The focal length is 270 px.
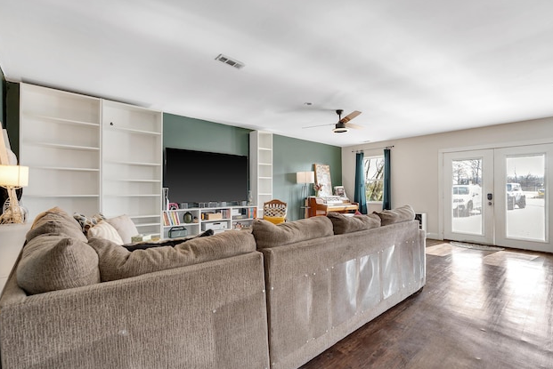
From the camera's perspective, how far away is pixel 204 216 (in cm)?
497

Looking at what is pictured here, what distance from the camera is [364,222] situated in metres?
2.31

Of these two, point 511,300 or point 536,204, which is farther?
point 536,204

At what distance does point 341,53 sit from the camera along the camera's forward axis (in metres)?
2.64

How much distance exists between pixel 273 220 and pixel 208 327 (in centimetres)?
389

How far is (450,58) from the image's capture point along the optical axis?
2728 mm

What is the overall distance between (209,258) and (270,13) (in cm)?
185

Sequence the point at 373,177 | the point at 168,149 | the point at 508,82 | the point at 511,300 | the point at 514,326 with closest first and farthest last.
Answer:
the point at 514,326
the point at 511,300
the point at 508,82
the point at 168,149
the point at 373,177

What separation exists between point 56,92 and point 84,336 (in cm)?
381

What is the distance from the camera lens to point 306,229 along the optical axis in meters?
1.87

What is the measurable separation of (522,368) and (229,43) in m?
3.28

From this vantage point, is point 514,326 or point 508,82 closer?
point 514,326

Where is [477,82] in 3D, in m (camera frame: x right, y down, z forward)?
(2.49, -1.27, 3.33)

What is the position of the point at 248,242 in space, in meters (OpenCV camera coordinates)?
(-0.16, 0.33, 1.53)

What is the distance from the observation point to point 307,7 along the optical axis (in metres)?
1.97

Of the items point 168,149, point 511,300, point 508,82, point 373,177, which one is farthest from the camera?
point 373,177

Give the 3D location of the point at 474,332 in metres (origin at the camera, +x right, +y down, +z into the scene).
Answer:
(1.58, 1.18, 2.15)

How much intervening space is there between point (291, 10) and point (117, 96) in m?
3.02

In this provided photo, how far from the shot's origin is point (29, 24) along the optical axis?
217cm

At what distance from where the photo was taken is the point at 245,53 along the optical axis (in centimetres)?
264

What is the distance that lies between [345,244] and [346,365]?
788 mm

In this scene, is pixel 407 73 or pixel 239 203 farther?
pixel 239 203

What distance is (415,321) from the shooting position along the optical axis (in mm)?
2329
